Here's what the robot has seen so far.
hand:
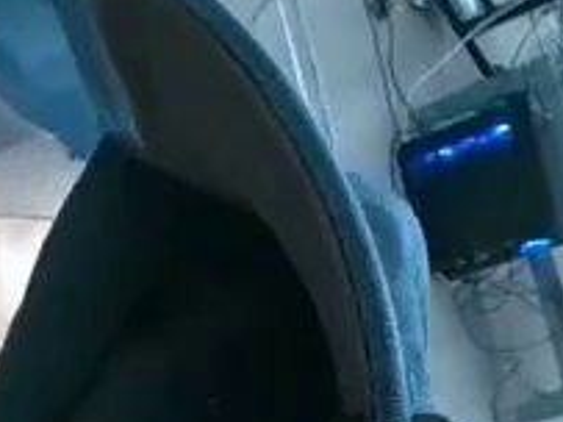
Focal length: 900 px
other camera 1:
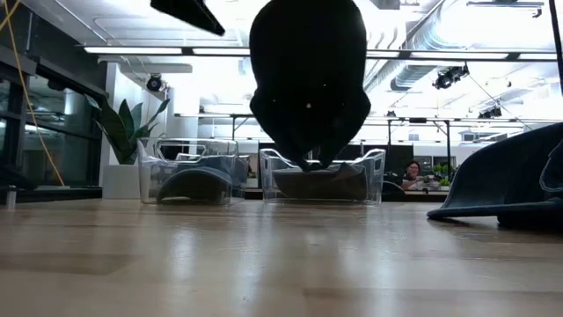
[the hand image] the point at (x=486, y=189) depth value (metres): 3.00
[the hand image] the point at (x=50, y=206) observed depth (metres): 0.47
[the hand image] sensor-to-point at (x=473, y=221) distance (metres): 3.00
